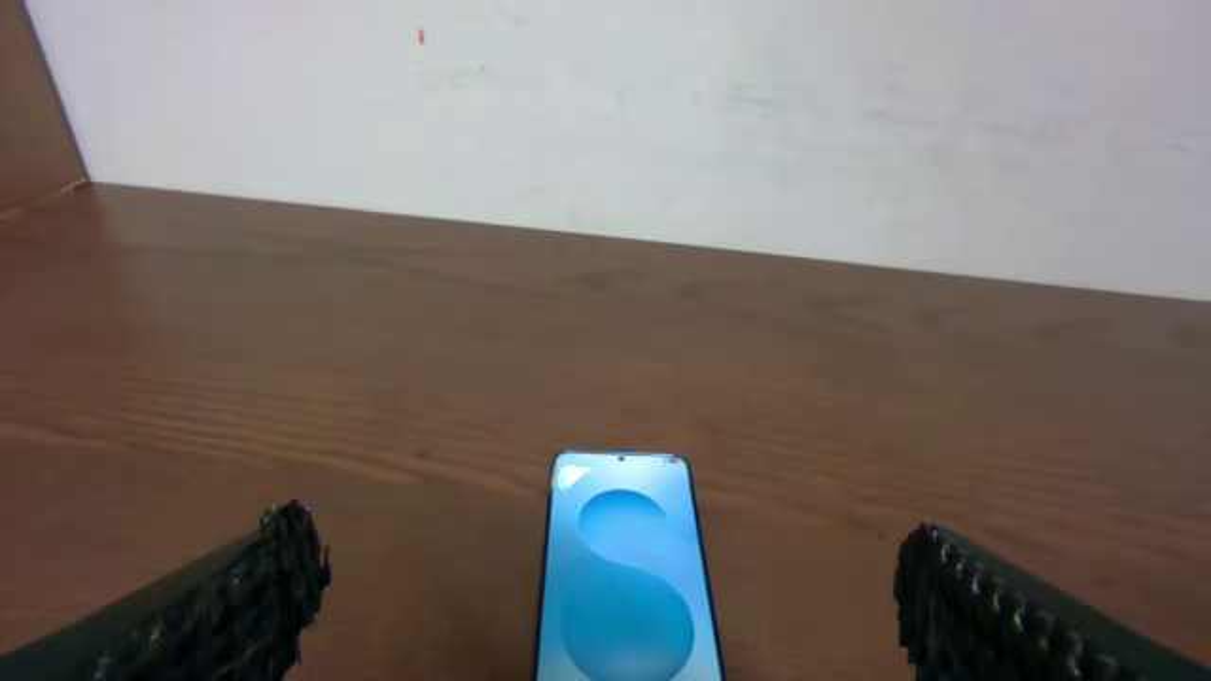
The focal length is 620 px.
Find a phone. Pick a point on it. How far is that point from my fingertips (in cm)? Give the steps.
Where the fingertips would meet: at (603, 558), depth ≈ 9.5 cm
Phone: at (625, 593), depth ≈ 26.9 cm
Ahead = object depth - fingertip depth = 26.9 - 9.5 = 17.4 cm
Right of the fingertips ≈ 0.8 cm
Down from the fingertips ≈ 7.7 cm
Total distance = √(ahead² + right² + down²) = √(17.4² + 0.8² + 7.7²) = 19.0 cm
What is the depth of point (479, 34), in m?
0.536
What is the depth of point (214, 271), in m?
0.497
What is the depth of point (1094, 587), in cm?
30.3
